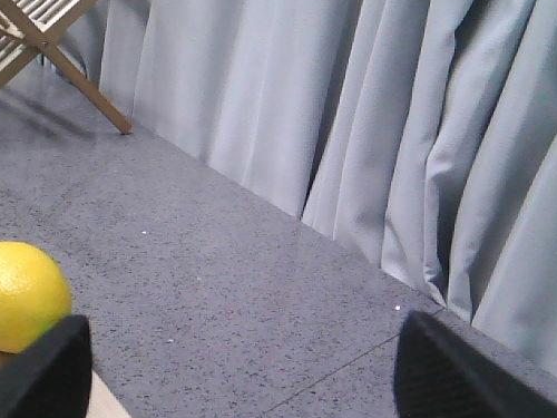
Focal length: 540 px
the yellow lemon located at (x=10, y=295) camera depth	0.32 m.
depth reading for the point at (x=6, y=307)	0.32 m.
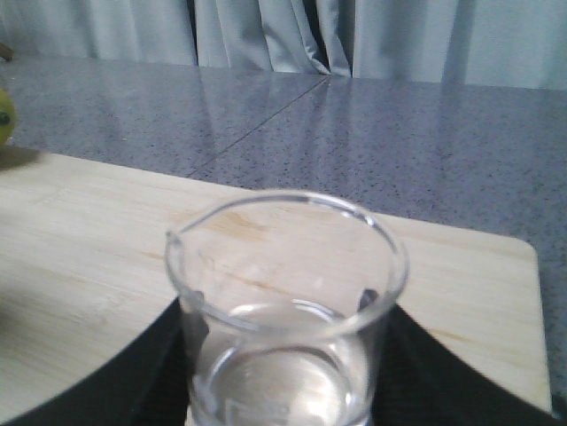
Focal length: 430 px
the point at (x=301, y=388) camera depth	0.11 m.
depth reading for the point at (x=98, y=380)	0.08 m.
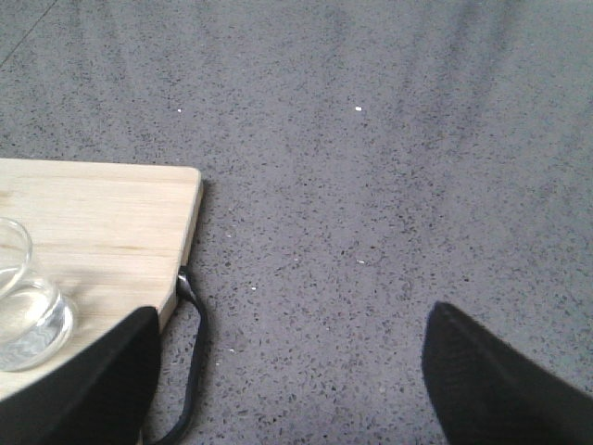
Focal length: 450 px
the point at (x=382, y=347) camera depth	0.25 m.
depth reading for the point at (x=270, y=363)	0.24 m.
